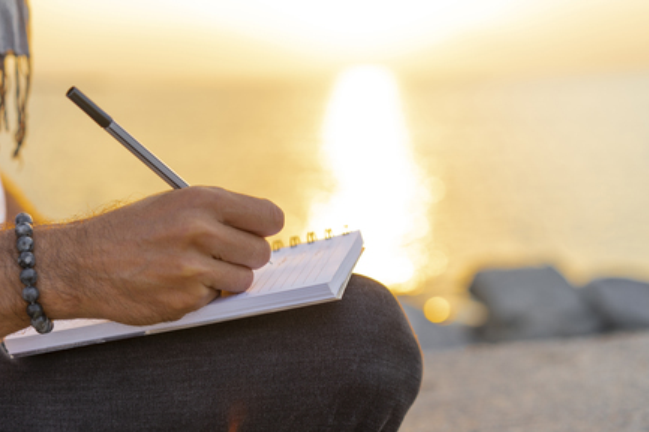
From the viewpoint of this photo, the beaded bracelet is 43.8 cm away.
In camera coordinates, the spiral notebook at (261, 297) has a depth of 45.2 cm.
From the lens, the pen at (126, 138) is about 46.9 cm away.
